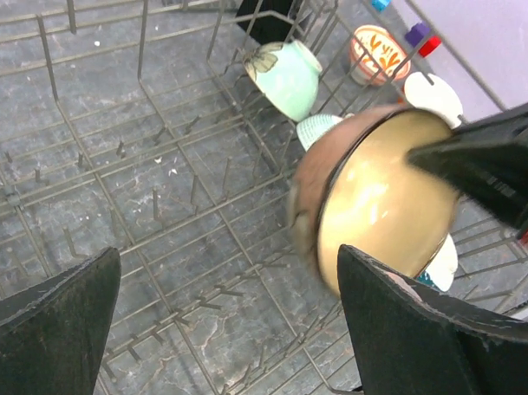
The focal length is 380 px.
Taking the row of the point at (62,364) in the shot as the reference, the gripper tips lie above it.
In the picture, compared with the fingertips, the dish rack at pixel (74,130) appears higher.
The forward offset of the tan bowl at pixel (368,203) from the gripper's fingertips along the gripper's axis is 97 millimeters.
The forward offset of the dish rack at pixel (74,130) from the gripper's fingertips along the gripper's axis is 295 millimeters.
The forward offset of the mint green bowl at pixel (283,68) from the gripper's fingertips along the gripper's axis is 341 millimeters.
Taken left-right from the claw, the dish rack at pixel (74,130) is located 194 millimeters to the left.
